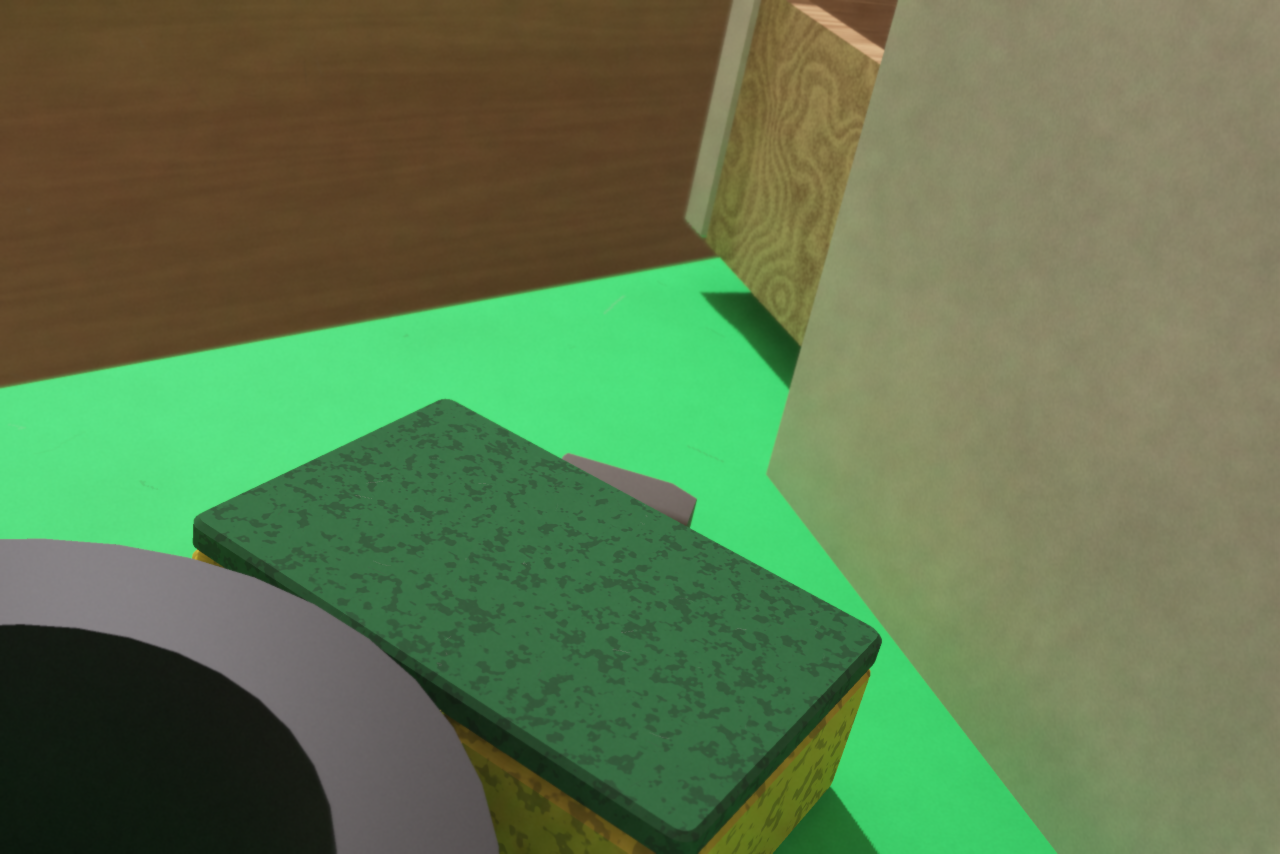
* **measured depth of the sponge at <566, 636>:** 21.6 cm
* **closer: pixel <131, 153> or pixel <292, 338>:** Pixel <292, 338>
* **farther target (pixel <826, 215>, pixel <21, 703>):** Pixel <826, 215>
* **pixel <1138, 496> depth estimate:** 22.5 cm
* **pixel <843, 662> depth value:** 22.3 cm
* **3D dist the sponge at <566, 636> to pixel <843, 662>:** 4.5 cm
* **pixel <906, 633> depth from viewpoint:** 28.5 cm
